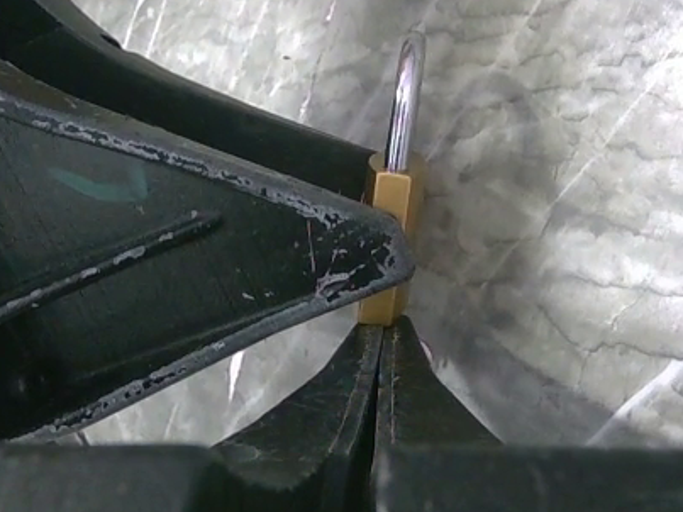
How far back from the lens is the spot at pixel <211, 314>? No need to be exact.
13 centimeters
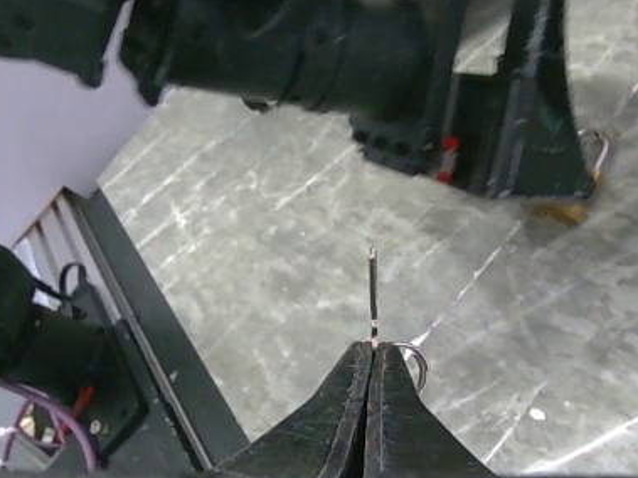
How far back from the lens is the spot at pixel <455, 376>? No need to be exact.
34 centimeters
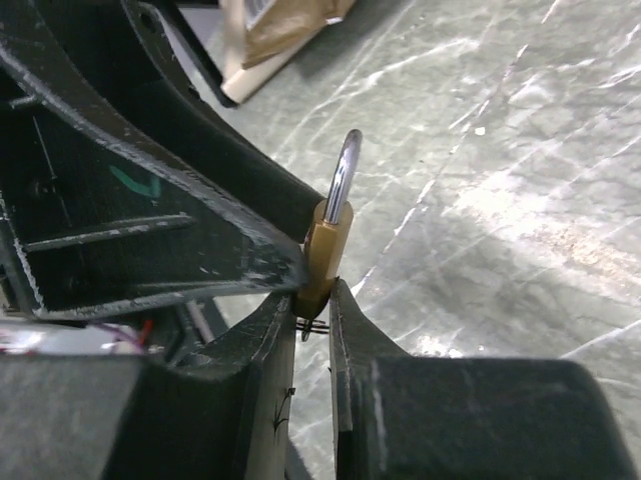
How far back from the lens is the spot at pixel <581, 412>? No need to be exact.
3 centimeters
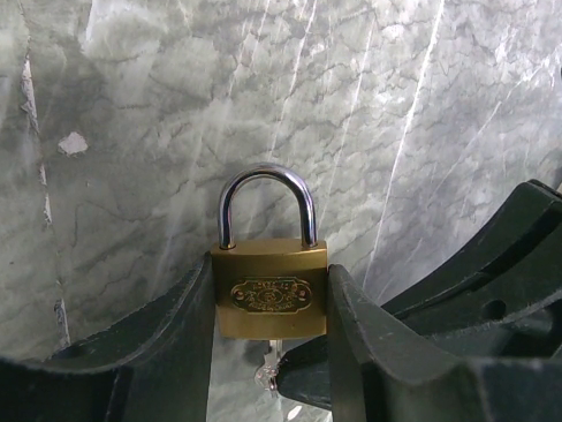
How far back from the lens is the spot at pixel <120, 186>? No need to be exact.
13 centimeters
